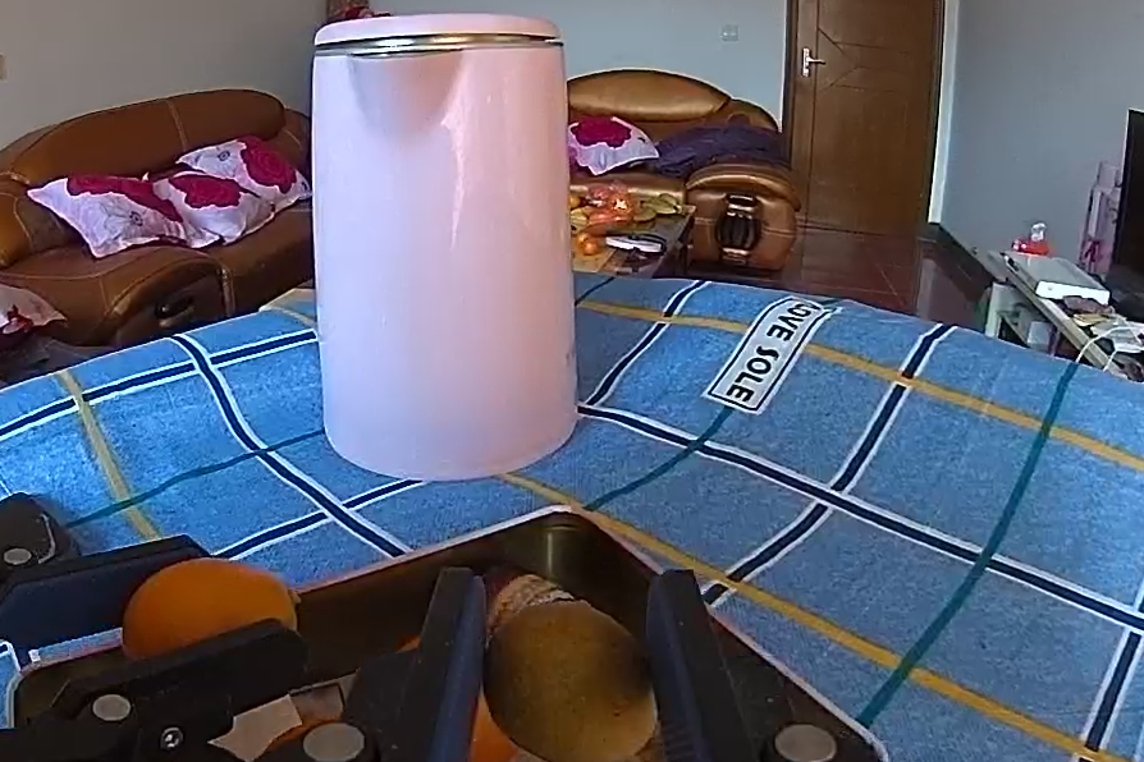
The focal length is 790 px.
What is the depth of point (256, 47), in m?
3.52
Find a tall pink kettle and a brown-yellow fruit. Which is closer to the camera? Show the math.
Tall pink kettle: pixel (439, 113), depth ≈ 31.1 cm
Brown-yellow fruit: pixel (567, 679), depth ≈ 10.7 cm
Compare the depths: 10.7 < 31.1
Closer: brown-yellow fruit
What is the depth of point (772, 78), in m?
3.89
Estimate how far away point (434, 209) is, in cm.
33.0
